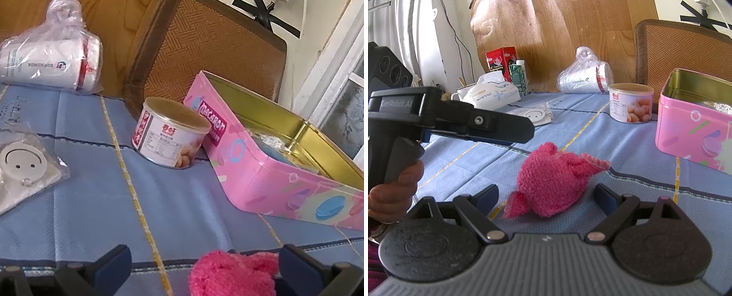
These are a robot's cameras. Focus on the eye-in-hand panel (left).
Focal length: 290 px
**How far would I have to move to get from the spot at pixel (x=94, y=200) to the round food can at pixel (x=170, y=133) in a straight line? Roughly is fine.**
~11 centimeters

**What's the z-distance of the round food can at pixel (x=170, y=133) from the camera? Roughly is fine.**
~30 centimeters

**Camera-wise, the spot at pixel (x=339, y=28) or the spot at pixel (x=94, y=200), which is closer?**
the spot at pixel (x=94, y=200)

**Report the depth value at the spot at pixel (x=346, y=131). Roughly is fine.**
~67 centimeters

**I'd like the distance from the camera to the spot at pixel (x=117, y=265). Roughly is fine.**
~12 centimeters

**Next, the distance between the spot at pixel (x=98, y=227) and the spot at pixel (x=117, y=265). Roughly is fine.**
~9 centimeters

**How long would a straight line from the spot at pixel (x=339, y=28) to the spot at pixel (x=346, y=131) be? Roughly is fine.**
~29 centimeters

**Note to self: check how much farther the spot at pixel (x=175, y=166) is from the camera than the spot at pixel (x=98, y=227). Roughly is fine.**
~12 centimeters

